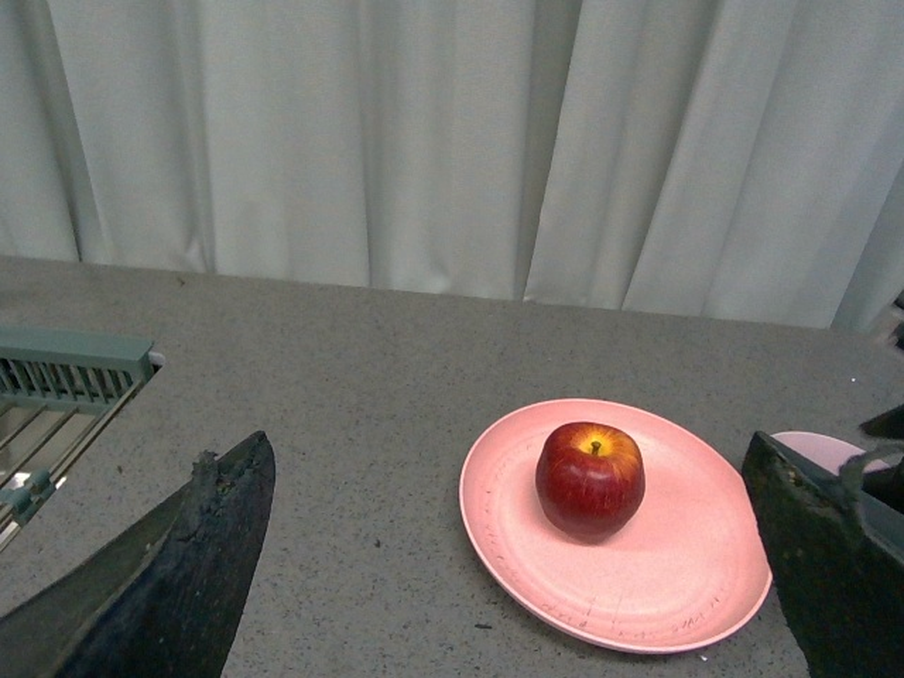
Which gripper side, left or right, should face away from the apple near (x=591, y=480) for a sideways push, as the camera sees it? Format: JSON
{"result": "left"}

Which side of the gripper, from the camera's view, would a correct description put the apple near (x=591, y=480) on, right or left? Format: JSON
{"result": "right"}

If this photo were rotated 180 degrees, would the plate near (x=682, y=575) end up right of centre? Format: JSON
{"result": "no"}

